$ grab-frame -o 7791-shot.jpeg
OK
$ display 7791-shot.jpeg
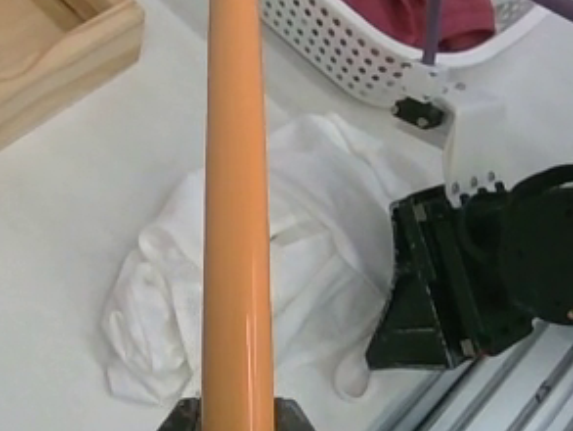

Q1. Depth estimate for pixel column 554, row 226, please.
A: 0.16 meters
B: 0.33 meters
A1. B: 0.33 meters

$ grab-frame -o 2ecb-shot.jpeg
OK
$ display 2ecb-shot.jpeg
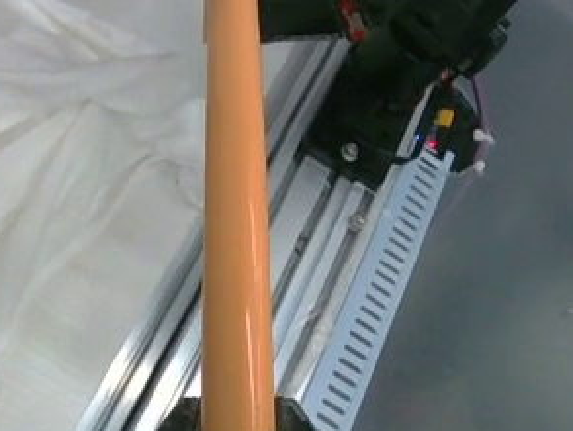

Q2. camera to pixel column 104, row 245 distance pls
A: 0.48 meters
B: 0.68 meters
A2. A: 0.48 meters

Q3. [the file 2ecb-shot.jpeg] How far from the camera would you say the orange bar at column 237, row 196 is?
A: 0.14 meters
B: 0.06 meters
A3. A: 0.14 meters

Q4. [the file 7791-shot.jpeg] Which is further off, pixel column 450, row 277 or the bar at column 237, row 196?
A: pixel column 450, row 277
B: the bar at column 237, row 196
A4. A: pixel column 450, row 277

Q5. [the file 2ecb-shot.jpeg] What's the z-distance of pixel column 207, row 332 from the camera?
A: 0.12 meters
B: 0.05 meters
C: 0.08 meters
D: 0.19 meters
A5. A: 0.12 meters

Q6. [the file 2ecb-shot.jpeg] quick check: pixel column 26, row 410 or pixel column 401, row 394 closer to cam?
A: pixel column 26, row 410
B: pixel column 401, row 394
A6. A: pixel column 26, row 410

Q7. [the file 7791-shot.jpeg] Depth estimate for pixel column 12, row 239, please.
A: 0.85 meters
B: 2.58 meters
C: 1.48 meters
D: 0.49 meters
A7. D: 0.49 meters

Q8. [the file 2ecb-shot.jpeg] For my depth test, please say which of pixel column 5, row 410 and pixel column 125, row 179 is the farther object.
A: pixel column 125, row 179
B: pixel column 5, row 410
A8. A: pixel column 125, row 179

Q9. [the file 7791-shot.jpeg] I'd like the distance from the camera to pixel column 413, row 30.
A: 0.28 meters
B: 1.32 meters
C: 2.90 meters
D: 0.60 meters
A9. D: 0.60 meters

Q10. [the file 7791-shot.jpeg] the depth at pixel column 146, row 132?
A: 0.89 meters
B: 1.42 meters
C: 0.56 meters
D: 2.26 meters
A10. C: 0.56 meters

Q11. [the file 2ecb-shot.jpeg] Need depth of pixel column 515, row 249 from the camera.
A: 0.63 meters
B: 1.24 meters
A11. A: 0.63 meters

